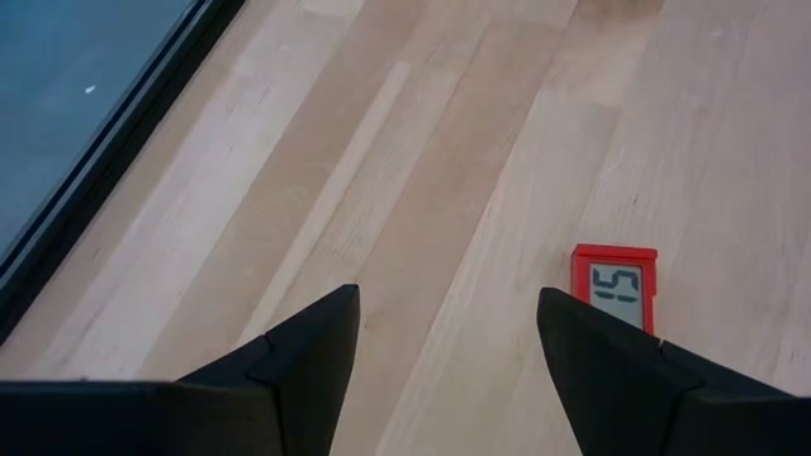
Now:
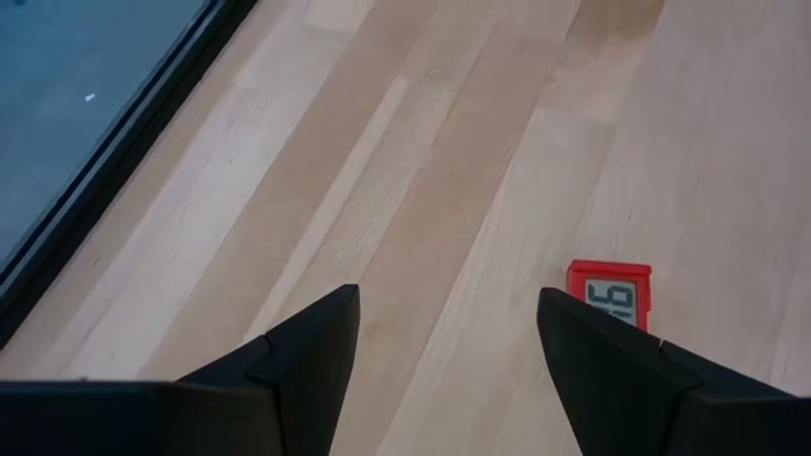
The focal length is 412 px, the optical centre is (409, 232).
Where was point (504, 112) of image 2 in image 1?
[507, 96]
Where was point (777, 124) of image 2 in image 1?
[786, 105]
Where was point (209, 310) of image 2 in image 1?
[211, 299]
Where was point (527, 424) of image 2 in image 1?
[532, 410]
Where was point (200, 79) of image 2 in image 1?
[198, 66]
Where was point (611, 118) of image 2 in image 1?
[616, 101]
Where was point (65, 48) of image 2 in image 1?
[63, 41]
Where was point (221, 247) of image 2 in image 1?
[221, 236]
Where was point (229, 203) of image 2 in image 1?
[230, 191]
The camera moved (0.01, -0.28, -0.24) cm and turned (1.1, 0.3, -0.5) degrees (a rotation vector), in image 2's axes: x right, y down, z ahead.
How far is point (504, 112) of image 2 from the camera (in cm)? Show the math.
Same point in image 1: (507, 96)
Lens distortion: small
Corrected for the turn = (507, 96) rotated by (-1.1, -0.3, 0.5) degrees = (505, 106)
Shift in y = 106 - 112 = -6 px, too small to triangulate
Depth by eye ≈ 24.8 cm
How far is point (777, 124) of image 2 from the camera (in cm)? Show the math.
Same point in image 1: (786, 105)
Lens distortion: small
Corrected for the turn = (786, 105) rotated by (-1.1, -0.3, 0.5) degrees = (781, 117)
Shift in y = 117 - 124 = -7 px, too small to triangulate
Depth by eye ≈ 21.4 cm
